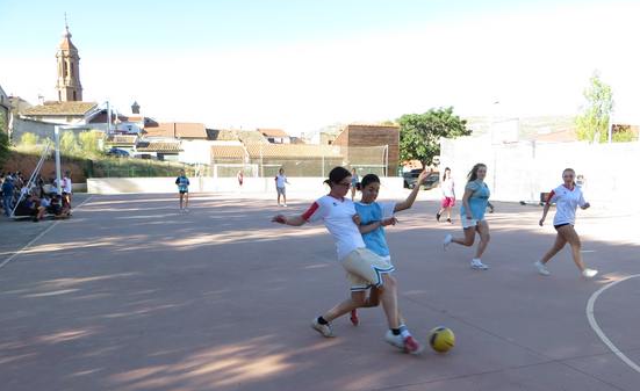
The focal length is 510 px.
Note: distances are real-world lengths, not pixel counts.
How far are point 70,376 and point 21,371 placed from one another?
47 centimetres

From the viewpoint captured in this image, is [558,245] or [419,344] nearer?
[419,344]

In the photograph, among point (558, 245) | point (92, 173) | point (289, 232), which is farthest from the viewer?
point (92, 173)

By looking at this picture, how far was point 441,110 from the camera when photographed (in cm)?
5306

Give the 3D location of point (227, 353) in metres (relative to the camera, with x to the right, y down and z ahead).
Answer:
(-0.84, 1.43, 4.55)

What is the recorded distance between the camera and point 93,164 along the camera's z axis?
3675 centimetres

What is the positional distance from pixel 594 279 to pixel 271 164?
101ft

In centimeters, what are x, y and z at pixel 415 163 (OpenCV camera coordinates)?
(1200, -410, 6401)

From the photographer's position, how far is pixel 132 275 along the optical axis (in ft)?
25.8

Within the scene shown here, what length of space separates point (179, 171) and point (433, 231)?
29293 millimetres

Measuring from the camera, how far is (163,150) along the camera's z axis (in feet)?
213

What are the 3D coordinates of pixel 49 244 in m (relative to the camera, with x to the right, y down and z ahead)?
(-6.03, 1.09, 11.15)

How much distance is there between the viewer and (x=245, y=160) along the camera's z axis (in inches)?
1584

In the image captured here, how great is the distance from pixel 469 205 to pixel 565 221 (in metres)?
1.46

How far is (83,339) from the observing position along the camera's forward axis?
492 centimetres

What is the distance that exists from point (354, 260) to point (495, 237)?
28.8ft

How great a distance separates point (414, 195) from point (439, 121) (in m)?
49.9

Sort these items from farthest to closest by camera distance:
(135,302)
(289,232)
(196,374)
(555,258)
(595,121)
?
(595,121)
(289,232)
(555,258)
(135,302)
(196,374)

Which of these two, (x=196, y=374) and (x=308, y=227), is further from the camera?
(x=308, y=227)

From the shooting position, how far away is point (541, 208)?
2211 centimetres

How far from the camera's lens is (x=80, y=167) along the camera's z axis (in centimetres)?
3698

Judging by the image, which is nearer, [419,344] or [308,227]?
[419,344]

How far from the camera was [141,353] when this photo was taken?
4536 millimetres
